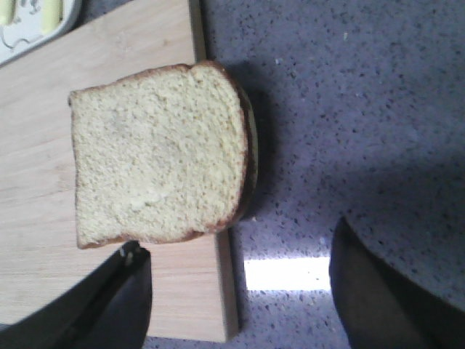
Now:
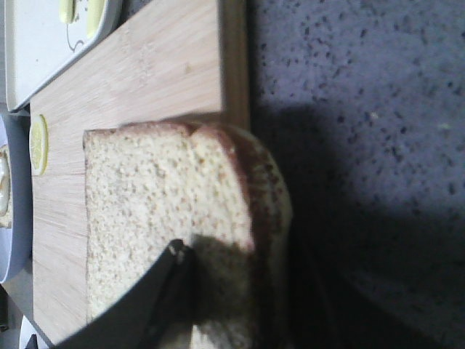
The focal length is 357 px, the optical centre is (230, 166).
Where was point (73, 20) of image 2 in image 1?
[11, 23]
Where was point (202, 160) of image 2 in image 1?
[200, 80]
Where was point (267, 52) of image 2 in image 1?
[216, 35]
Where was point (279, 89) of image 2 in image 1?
[226, 54]
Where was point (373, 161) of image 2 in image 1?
[283, 80]
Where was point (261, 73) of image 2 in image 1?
[213, 46]
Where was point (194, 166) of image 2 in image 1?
[194, 85]
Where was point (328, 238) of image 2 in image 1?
[263, 125]
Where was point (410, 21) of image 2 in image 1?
[293, 16]
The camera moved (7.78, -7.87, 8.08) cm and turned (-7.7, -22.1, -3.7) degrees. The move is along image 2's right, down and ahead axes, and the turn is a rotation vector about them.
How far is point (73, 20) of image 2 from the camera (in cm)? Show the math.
In image 1: (11, 23)
Lens distortion: small
Corrected for the turn = (11, 23) rotated by (7.7, 22.1, 3.7) degrees = (173, -21)
Shift in x = 173 - 73 = 100 px
Pixels from centre = 173 - 230 = -57 px
Depth = (focal length * move right - pixels from centre * move ahead) / shift = (357 * 7.78 - (-57) * 8.08) / 100 = (2777.46 - (-460.56)) / 100 = 3238.02 / 100 = 32.4 cm
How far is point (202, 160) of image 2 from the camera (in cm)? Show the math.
In image 1: (200, 80)
Lens distortion: small
Corrected for the turn = (200, 80) rotated by (7.7, 22.1, 3.7) degrees = (351, 24)
Shift in x = 351 - 202 = 149 px
Pixels from centre = 351 - 230 = 121 px
Depth = (focal length * move right - pixels from centre * move ahead) / shift = (357 * 7.78 - 121 * 8.08) / 149 = (2777.46 - 977.68) / 149 = 1799.78 / 149 = 12.1 cm
